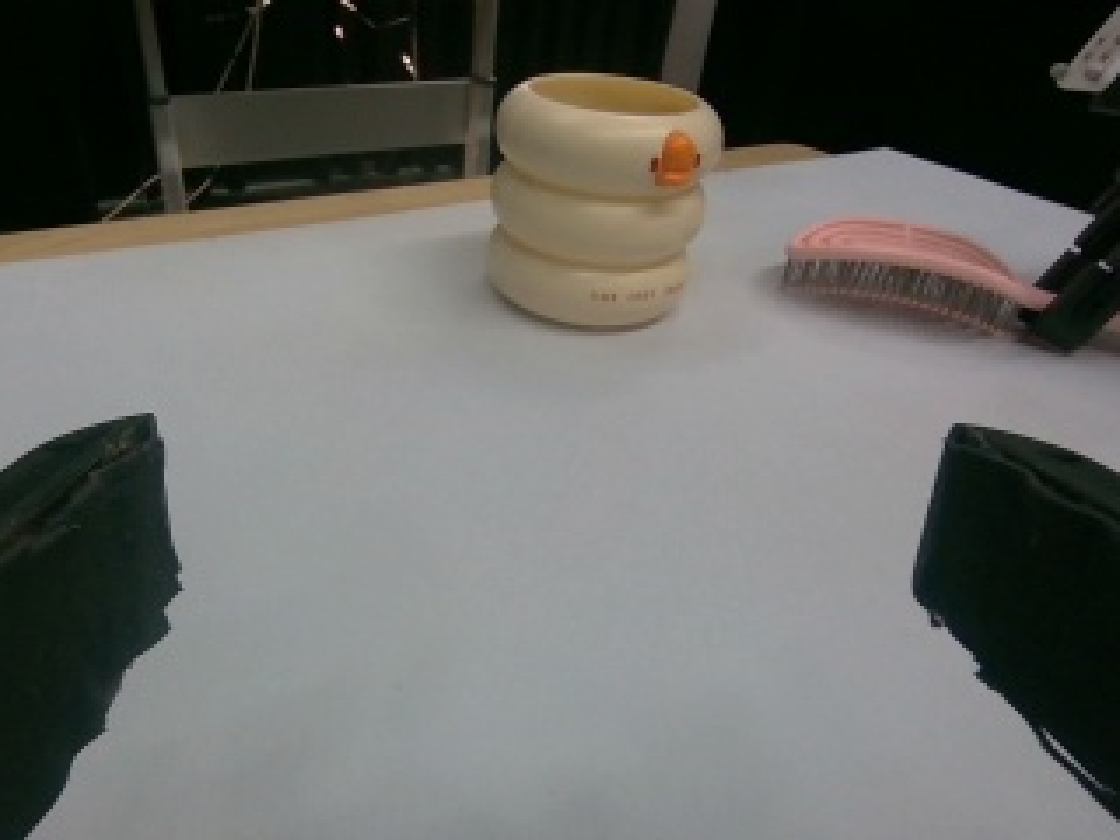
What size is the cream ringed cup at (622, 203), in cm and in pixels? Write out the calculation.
Actual size ≈ 9.8 cm
Endpoints: (490, 190), (703, 212)
Apparent size = sqrt((703 - 490)^2 + (212 - 190)^2) = 214 px
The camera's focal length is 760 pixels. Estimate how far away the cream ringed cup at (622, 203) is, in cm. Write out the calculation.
Depth = focal length * actual size / apparent size = 760 * 9.8 / 214 = 34.8 cm
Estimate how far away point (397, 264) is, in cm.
41.5
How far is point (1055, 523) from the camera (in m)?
0.071
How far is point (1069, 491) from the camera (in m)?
0.071
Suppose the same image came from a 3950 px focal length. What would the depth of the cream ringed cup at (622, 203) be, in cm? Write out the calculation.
Depth = focal length * actual size / apparent size = 3950 * 9.8 / 214 = 180.9 cm
